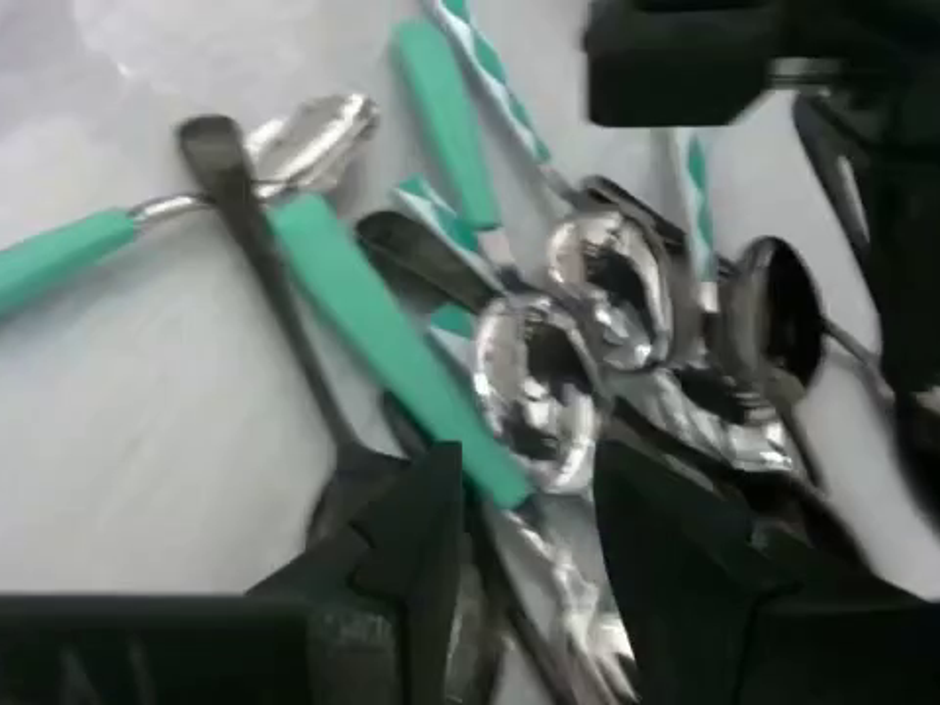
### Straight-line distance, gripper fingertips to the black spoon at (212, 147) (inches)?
roughly 6.2 inches

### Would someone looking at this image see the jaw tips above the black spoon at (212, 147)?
no

